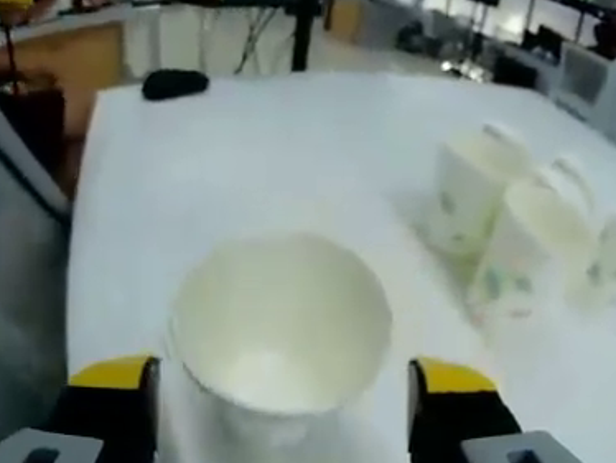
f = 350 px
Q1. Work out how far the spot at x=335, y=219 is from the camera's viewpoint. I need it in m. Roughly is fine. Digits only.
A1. 0.27

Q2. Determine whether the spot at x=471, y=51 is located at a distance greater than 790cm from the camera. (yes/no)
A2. no

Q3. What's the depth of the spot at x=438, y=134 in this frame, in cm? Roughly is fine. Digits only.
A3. 45

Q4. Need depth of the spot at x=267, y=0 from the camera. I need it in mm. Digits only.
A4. 448

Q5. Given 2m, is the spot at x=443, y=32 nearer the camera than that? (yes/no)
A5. no

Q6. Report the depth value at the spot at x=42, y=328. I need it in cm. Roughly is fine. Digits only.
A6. 16

